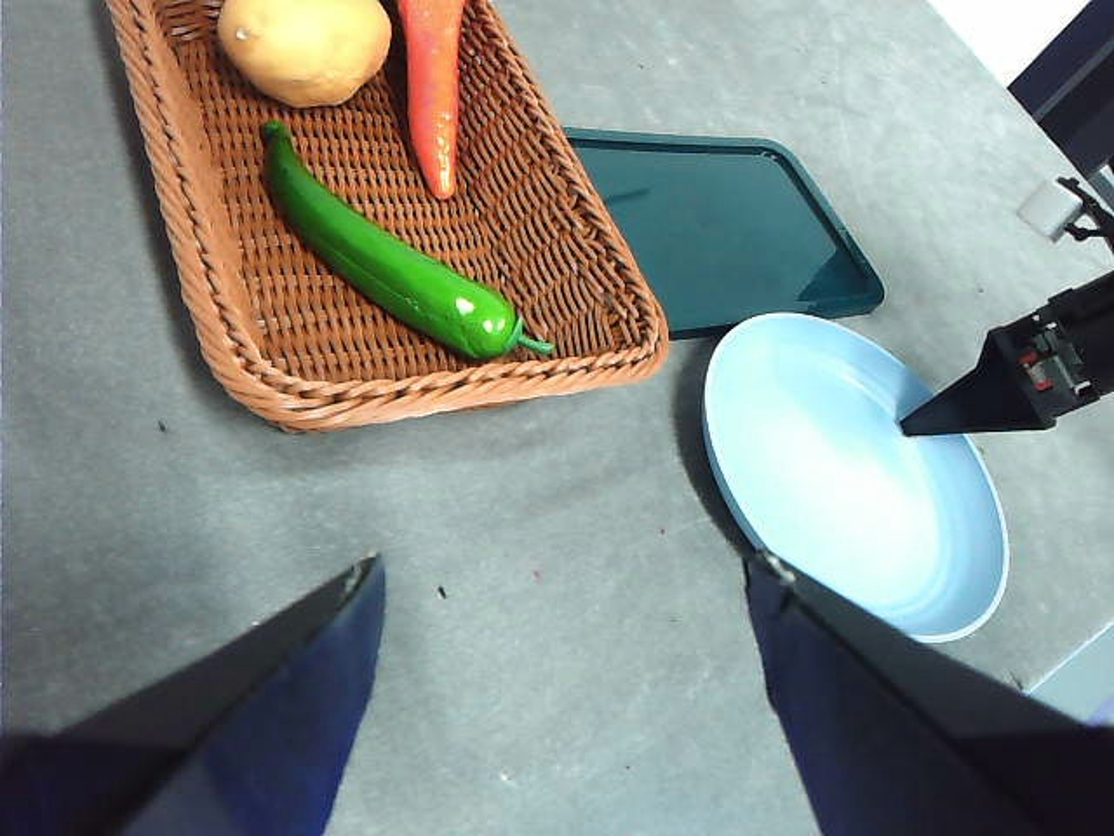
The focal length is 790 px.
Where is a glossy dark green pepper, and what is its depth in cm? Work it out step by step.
Location: (465, 314)
Edge pixels: (266, 164), (505, 351)
Apparent size = √((505 − 266)² + (351 − 164)²) = 303 px
Actual size ≈ 13.8 cm
Depth = focal length × actual size ÷ apparent size = 790 × 13.8 ÷ 303 = 36.0 cm
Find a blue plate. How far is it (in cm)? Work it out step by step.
Location: (888, 514)
Edge pixels: (707, 382), (1007, 556)
Apparent size = √((1007 − 707)² + (556 − 382)²) = 347 px
Actual size ≈ 18.8 cm
Depth = focal length × actual size ÷ apparent size = 790 × 18.8 ÷ 347 = 42.8 cm
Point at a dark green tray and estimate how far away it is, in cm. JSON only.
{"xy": [733, 234], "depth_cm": 53.0}
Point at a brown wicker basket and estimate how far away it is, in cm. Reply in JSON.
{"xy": [315, 357], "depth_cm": 32.9}
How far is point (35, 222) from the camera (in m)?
0.320
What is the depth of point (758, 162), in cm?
59.6
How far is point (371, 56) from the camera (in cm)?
39.1
